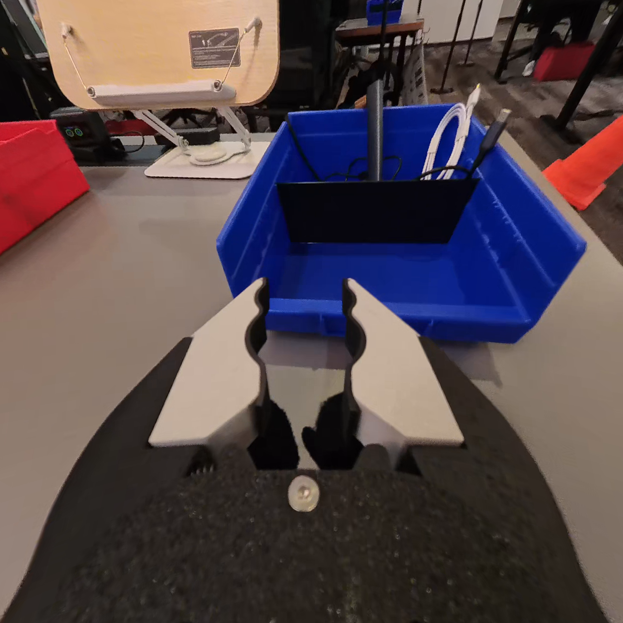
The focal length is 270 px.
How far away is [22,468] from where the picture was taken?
190 mm

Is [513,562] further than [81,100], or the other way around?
[81,100]

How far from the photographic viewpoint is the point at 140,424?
0.215 feet

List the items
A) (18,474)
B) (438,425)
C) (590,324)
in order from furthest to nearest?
1. (590,324)
2. (18,474)
3. (438,425)

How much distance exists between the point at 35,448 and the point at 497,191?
0.41m

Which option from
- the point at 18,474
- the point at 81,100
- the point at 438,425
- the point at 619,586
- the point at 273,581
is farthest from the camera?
the point at 81,100

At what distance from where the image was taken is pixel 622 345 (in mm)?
218

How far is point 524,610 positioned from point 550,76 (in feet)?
15.40

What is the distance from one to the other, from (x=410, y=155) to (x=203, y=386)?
0.40m

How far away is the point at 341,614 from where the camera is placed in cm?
3.8

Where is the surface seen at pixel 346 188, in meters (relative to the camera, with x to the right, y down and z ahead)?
(0.035, -0.123, 0.267)

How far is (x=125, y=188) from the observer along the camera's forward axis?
47.6 centimetres

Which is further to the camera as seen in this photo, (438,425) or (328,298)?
(328,298)

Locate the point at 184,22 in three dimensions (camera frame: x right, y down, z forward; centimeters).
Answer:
(-16.7, -38.1, 34.7)

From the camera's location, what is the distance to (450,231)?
29.3 centimetres

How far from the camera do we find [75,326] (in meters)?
0.27

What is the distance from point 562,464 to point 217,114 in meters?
3.59

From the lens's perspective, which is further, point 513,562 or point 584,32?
point 584,32

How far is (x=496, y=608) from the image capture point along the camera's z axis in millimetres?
39

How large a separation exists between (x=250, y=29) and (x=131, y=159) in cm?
38.2

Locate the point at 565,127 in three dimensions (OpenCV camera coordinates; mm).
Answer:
(1914, -1388, 2030)

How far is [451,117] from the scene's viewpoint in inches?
12.49

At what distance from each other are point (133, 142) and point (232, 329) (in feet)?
2.57
